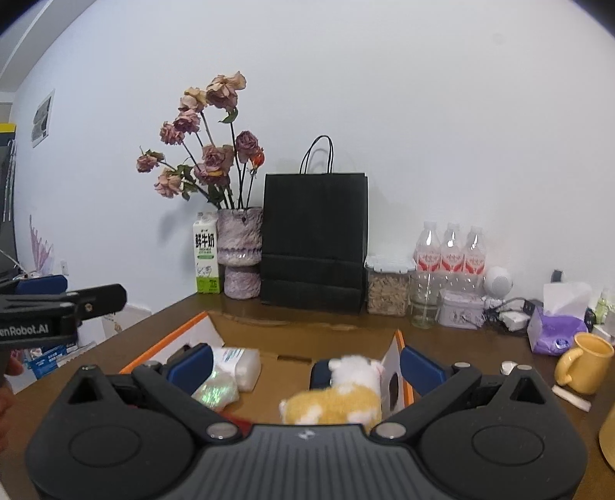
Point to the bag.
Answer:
[315, 239]

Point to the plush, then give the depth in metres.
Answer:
[338, 397], 0.251 metres

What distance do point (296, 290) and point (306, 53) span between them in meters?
0.67

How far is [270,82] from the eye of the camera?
741 mm

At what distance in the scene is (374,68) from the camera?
0.65 meters

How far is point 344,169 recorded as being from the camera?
2.387 feet

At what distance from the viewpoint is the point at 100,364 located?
0.39 metres

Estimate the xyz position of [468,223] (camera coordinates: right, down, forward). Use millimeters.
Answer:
(410, -75, 653)

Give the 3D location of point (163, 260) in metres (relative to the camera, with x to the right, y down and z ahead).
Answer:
(-0.523, 0.027, 0.955)

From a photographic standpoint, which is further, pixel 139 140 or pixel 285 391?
pixel 139 140

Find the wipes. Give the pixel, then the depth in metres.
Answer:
[238, 362], 0.364 metres

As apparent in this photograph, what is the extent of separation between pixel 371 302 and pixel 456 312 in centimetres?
20.1

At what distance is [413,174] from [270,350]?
535 mm

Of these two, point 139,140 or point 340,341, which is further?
point 139,140

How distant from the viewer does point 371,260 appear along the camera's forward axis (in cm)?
66.8

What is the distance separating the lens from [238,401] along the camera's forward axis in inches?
13.45

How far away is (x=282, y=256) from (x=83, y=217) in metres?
1.12

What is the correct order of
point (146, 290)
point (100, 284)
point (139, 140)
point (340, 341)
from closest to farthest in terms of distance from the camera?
1. point (340, 341)
2. point (139, 140)
3. point (146, 290)
4. point (100, 284)

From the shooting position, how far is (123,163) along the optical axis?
37.59 inches

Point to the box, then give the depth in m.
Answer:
(245, 331), 0.466 m

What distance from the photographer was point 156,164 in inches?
27.25
